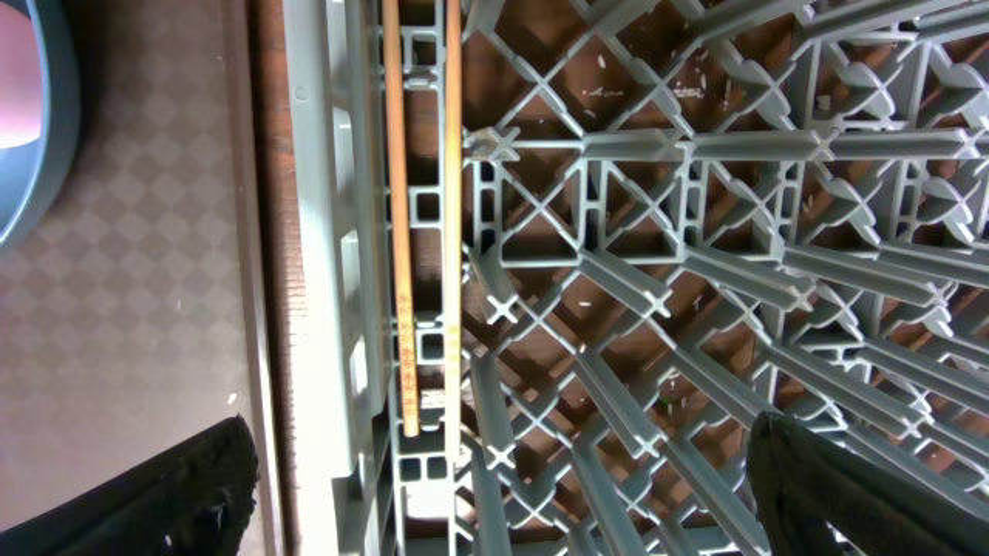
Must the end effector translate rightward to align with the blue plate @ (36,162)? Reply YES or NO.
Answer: NO
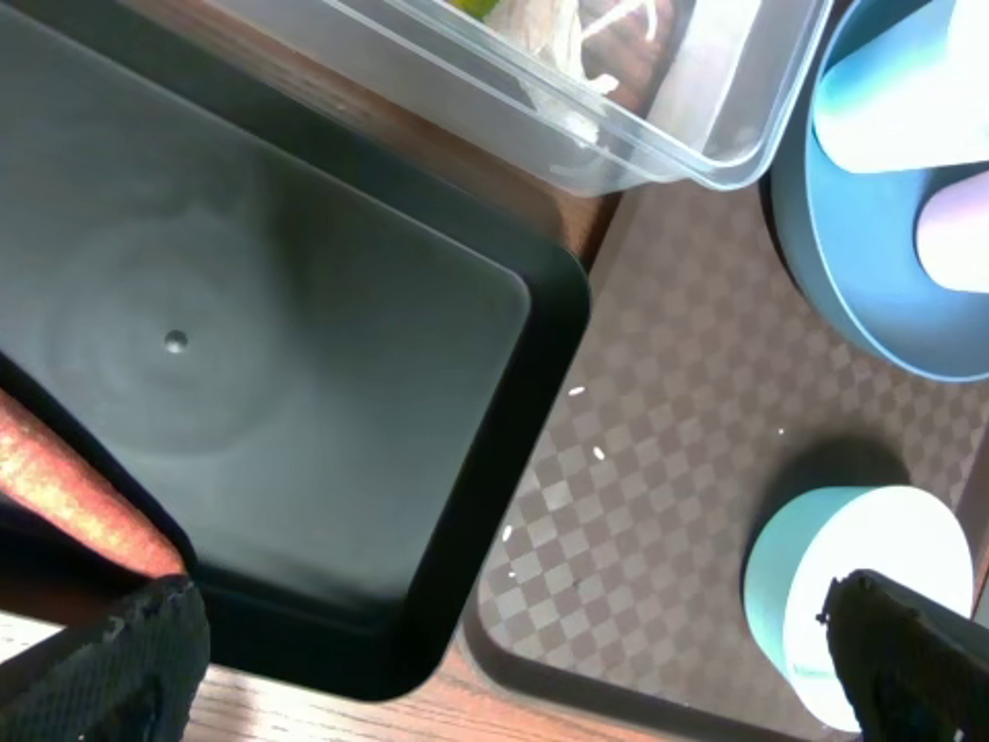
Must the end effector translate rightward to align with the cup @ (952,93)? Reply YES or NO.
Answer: YES
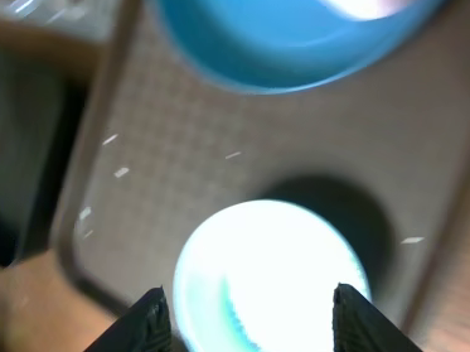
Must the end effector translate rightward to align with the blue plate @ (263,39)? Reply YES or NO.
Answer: YES
